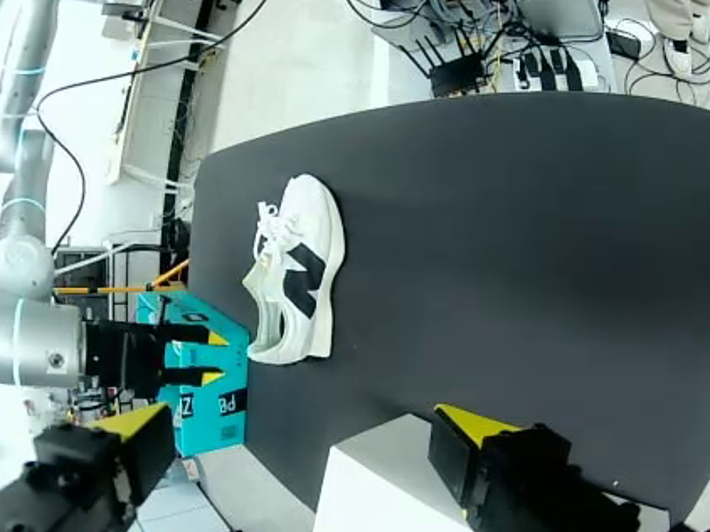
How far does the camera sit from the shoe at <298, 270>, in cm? 49.2 cm
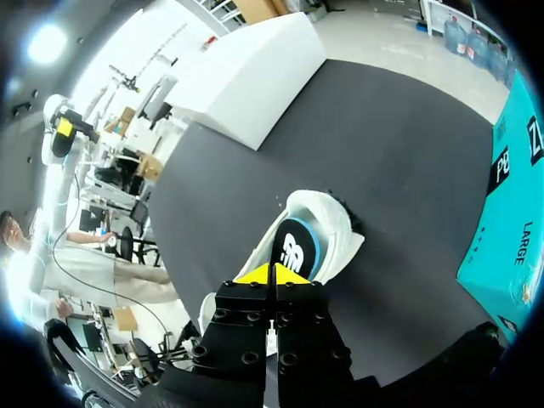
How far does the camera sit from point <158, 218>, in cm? 50.8 cm
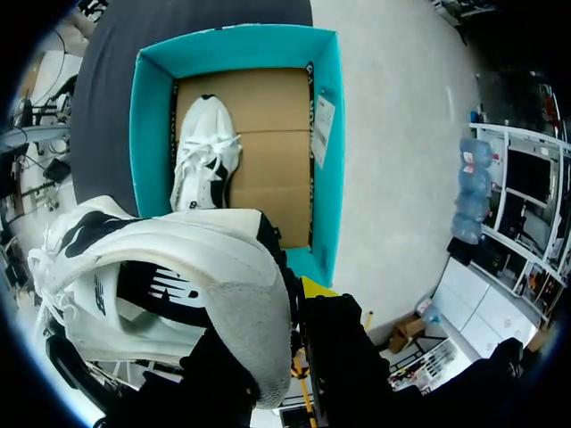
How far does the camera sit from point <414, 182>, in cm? 131.8 cm
